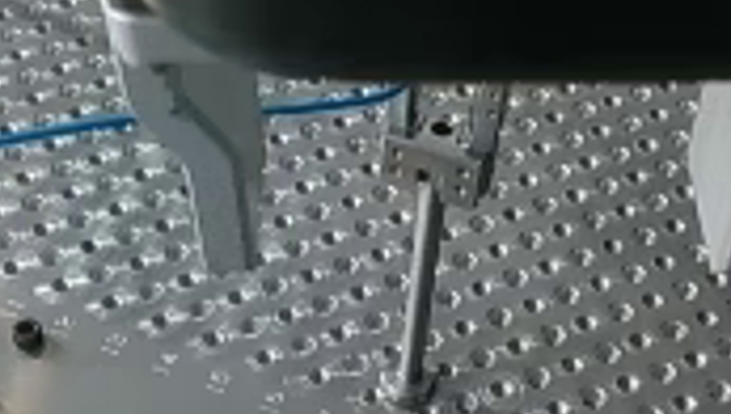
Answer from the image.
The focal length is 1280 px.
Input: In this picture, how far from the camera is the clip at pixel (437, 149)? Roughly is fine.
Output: 0.35 m
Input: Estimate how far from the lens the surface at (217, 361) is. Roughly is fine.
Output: 0.45 m
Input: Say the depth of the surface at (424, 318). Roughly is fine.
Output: 0.42 m
